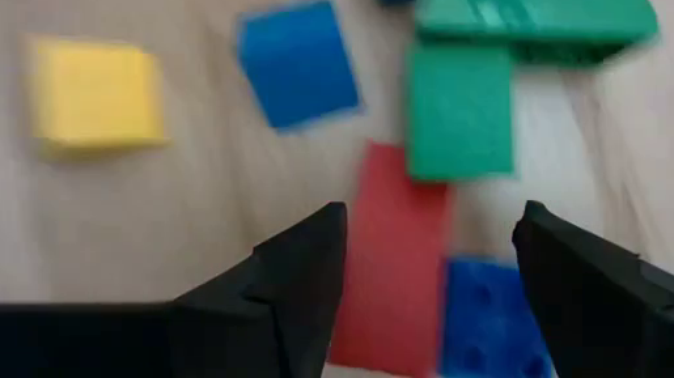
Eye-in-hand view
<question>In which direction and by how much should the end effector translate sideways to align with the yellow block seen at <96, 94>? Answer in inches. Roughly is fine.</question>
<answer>4 in to the left, approximately.</answer>
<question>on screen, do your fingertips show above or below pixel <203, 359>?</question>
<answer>In the picture, the fingertips are above pixel <203, 359>.</answer>
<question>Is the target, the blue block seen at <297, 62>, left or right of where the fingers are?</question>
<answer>Going by the photo, left.</answer>
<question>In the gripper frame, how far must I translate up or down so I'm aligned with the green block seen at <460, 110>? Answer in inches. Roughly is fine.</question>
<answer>Move the gripper 1 in up.</answer>
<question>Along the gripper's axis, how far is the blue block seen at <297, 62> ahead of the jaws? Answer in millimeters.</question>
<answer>31 mm ahead.</answer>
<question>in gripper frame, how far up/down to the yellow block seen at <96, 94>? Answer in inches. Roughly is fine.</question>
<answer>It's 1 in up.</answer>
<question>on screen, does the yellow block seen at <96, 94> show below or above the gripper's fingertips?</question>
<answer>In the 2D image, the yellow block seen at <96, 94> is above the gripper's fingertips.</answer>
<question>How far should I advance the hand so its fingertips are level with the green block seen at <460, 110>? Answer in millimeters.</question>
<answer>15 mm or so.</answer>
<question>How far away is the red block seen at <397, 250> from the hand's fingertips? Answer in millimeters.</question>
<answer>Around 14 mm, I'd say.</answer>
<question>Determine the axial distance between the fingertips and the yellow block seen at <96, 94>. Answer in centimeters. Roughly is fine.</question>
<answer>That'd be 3 cm.</answer>
